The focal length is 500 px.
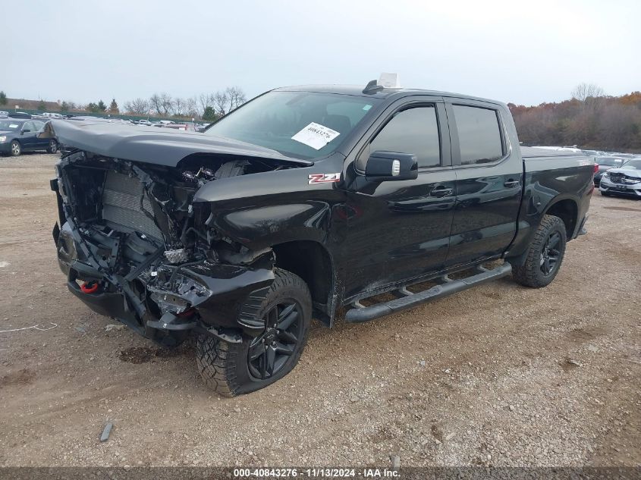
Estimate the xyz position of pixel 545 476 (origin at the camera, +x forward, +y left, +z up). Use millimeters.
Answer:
(2691, -1204, -1269)

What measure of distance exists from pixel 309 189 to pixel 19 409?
2166mm

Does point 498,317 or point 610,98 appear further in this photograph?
point 610,98

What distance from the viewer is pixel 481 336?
4395mm

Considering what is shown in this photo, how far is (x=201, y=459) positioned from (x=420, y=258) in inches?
88.1

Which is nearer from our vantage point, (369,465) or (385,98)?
(369,465)

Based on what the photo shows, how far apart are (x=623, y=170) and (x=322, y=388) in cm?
1660

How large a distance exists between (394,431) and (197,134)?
7.65 feet

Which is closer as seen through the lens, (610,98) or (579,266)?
(579,266)

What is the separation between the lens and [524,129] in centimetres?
6047

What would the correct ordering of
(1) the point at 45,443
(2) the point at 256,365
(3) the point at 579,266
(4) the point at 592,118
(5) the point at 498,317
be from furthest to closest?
1. (4) the point at 592,118
2. (3) the point at 579,266
3. (5) the point at 498,317
4. (2) the point at 256,365
5. (1) the point at 45,443

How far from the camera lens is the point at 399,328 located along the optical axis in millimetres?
4426

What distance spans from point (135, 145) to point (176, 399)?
1.60 meters

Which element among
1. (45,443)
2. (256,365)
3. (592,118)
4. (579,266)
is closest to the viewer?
(45,443)

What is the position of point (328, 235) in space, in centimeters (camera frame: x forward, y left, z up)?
(325, -5, 3)

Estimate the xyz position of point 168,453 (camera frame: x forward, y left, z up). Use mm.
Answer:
(2684, 815, -1144)

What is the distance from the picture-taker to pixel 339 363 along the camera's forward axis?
3.75 m

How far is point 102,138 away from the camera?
2.80m

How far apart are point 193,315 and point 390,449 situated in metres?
1.35

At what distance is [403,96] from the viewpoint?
3.78 metres

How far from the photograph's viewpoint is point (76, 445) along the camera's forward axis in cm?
269

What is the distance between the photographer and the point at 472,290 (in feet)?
18.4

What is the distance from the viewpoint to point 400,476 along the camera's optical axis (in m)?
2.64
